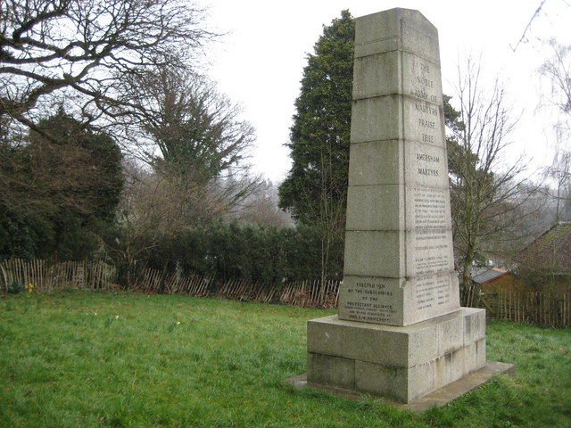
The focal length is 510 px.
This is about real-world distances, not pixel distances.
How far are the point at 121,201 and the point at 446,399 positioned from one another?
2084cm

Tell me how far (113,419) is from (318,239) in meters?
13.5

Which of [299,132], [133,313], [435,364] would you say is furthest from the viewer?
[299,132]

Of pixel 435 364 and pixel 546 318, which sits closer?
pixel 435 364

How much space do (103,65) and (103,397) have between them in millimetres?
12259

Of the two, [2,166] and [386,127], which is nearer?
[386,127]

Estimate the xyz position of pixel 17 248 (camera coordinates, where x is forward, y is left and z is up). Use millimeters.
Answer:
(16562, 8695, -1114)

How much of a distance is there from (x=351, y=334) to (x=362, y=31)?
12.8 feet

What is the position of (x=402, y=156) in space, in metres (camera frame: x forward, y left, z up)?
(6.30, -1.45, 0.71)

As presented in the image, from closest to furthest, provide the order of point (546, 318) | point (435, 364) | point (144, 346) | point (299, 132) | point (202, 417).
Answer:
point (202, 417), point (435, 364), point (144, 346), point (546, 318), point (299, 132)

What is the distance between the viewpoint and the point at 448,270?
7.14 m

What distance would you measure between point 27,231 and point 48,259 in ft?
4.17

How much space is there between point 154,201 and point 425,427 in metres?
16.0

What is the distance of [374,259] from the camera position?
6.29m

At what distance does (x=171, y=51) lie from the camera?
15.3 meters

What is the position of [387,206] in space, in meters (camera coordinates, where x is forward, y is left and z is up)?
(6.23, -1.25, 0.09)

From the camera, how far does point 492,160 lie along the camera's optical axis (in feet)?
49.5

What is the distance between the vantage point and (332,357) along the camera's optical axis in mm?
6125

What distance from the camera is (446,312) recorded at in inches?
276

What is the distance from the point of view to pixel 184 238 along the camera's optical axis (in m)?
19.8

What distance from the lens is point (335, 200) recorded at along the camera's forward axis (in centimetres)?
2042

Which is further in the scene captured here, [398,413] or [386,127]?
[386,127]

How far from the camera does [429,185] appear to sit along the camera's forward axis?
6770 millimetres
